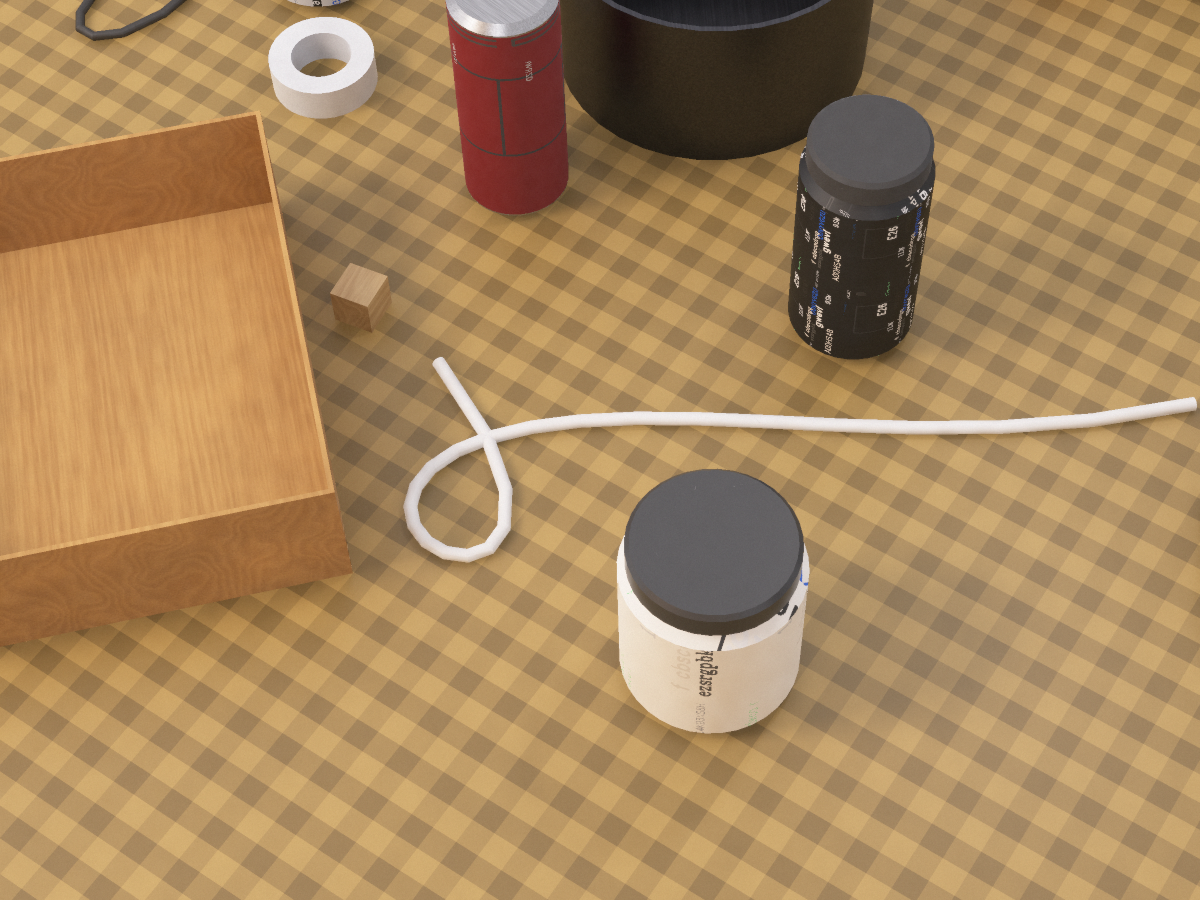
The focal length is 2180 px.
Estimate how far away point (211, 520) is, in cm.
92.9
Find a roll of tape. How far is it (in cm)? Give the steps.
Position in the image: (324, 89)
Opposite edges: (271, 76), (374, 59)
Span in the image = sqrt((374 - 271)^2 + (76 - 59)^2) = 104 px
True span: about 5.4 cm
Depth = focal length * true span / span in the image = 2180 * 5.4 / 104 = 113.2 cm
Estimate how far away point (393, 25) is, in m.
1.183
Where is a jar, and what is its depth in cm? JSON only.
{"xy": [711, 600], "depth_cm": 86.3}
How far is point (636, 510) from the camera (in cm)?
88.7
